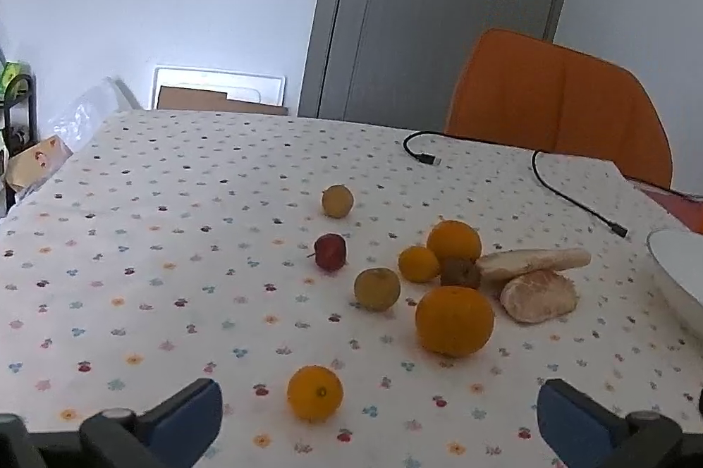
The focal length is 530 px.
(1) the yellowish fruit seen at (451,316) how wide
(Unit: inches) Answer in a sentence.
Solution: It's about 1.7 inches across.
(2) At what distance from the camera does the yellowish fruit seen at (451,316) appear in inches? Answer in a sentence.
Solution: I'd estimate 10.8 inches.
(3) What's the actual width across the small orange seen at (314,392) in inches? Tell me briefly.
Solution: About 1.0 inches.
